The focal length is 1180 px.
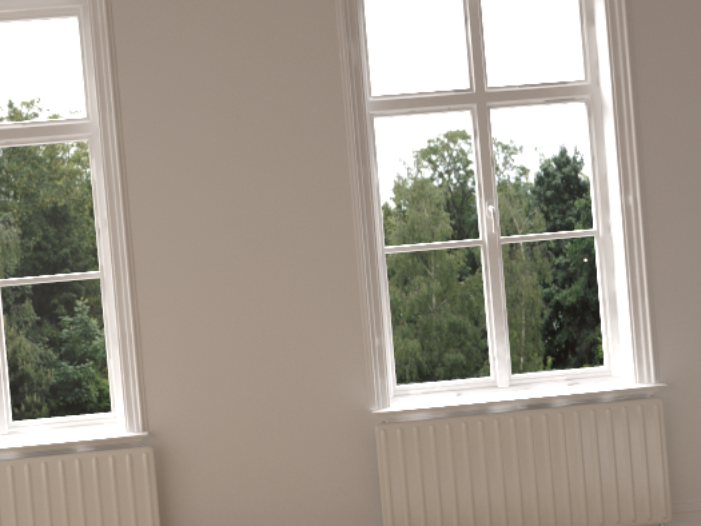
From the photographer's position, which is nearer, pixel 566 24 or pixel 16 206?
pixel 16 206

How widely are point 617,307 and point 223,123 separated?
1899mm

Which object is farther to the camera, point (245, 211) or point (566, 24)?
point (566, 24)

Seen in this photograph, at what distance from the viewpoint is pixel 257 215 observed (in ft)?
16.0

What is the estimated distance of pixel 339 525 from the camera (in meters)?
4.93

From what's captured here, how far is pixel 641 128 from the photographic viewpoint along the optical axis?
5.11m

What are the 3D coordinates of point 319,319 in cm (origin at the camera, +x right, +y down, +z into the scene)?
(-13, 24, 492)

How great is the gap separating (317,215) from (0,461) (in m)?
1.63

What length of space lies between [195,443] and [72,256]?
0.95 meters

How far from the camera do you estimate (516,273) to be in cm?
525

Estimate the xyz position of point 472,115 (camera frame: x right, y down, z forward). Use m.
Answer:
(0.53, -0.64, 5.20)

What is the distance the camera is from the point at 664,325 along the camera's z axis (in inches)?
202

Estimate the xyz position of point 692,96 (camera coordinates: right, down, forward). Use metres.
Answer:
(1.44, -0.70, 5.14)

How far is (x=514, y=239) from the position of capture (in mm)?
5232

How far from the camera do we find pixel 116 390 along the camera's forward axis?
196 inches

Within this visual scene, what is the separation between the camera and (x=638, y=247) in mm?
5114

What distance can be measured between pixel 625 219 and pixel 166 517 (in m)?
2.31

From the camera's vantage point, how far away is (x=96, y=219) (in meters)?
4.98

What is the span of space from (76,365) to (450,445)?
161 cm

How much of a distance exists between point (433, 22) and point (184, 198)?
1347mm

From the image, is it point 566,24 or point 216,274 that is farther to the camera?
point 566,24
